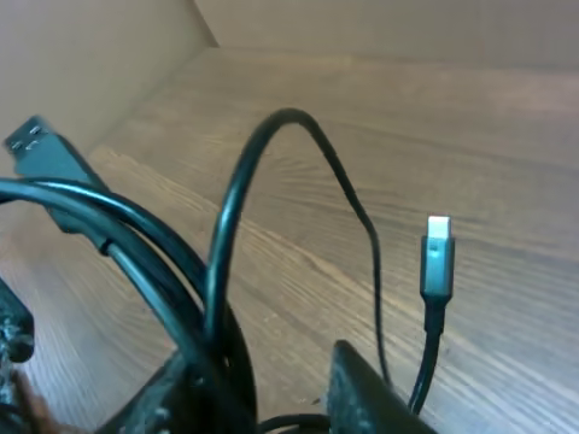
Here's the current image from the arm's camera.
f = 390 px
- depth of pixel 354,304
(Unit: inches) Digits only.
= 16.2
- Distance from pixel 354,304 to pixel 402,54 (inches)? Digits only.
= 17.3
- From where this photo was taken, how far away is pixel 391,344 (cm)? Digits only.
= 37.1
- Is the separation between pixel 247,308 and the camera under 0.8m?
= Yes
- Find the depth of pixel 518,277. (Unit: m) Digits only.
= 0.364
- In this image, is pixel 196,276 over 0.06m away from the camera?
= Yes
